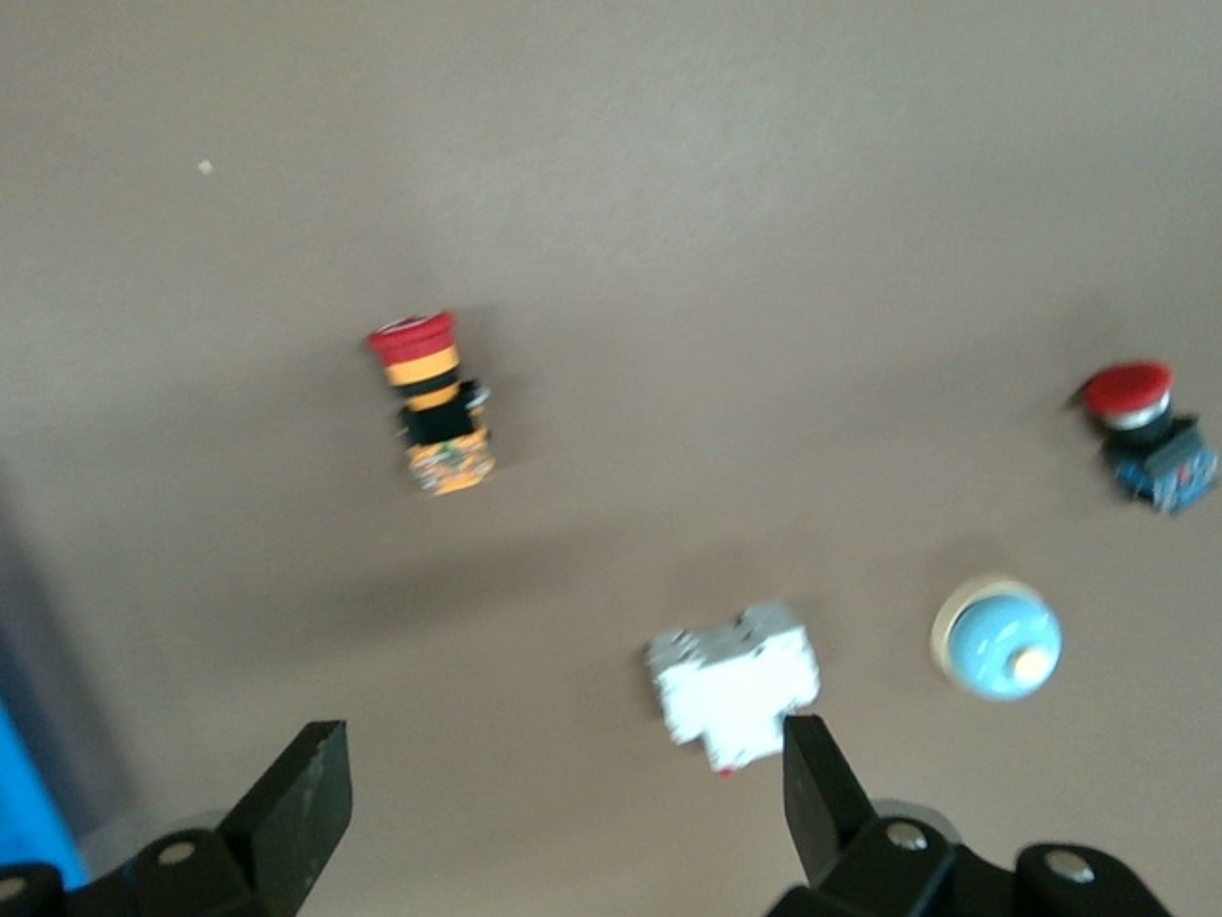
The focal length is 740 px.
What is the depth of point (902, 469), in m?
0.392
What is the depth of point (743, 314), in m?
0.360
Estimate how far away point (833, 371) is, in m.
0.373
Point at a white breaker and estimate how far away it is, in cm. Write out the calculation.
Pixel: (736, 681)
Edges: (661, 713), (816, 664)
Size in the image = √((816 − 661)² + (713 − 664)²) = 163 px
Real size ≈ 8.2 cm
Depth = focal length × real size ÷ size in the image = 740 × 8.2 ÷ 163 = 37.2 cm
